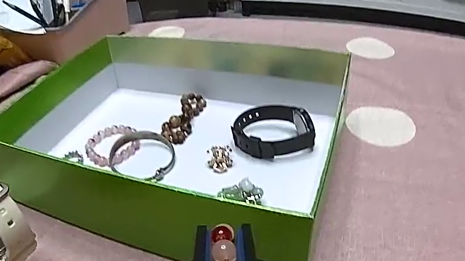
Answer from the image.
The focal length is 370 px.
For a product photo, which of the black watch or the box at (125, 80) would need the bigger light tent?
The box
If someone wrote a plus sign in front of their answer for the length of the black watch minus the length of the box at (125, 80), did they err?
Yes
